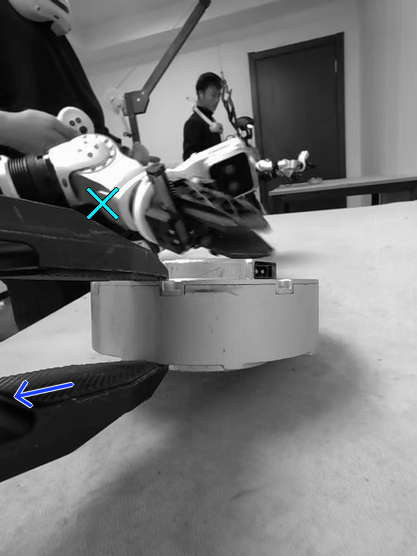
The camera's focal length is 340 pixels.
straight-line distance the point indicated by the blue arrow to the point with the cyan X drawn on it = 0.238 meters.
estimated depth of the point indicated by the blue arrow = 0.064 meters.
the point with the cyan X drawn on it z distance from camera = 0.283 meters.
